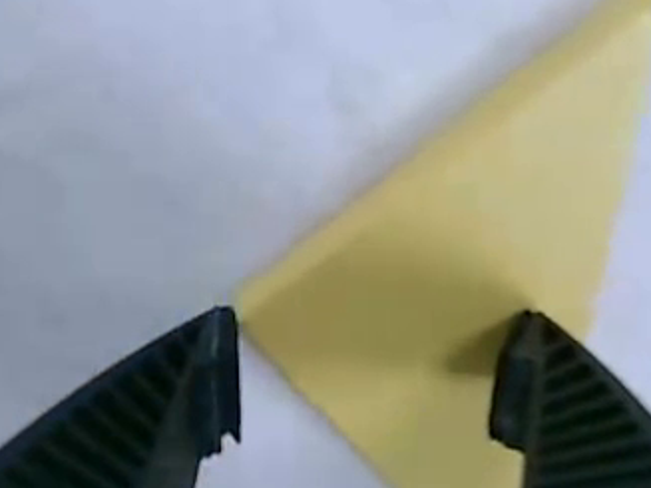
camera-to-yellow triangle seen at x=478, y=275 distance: 0.144 m
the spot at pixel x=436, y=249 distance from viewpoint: 0.141 m
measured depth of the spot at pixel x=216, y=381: 0.119 m
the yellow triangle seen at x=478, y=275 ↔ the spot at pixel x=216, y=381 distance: 0.048 m
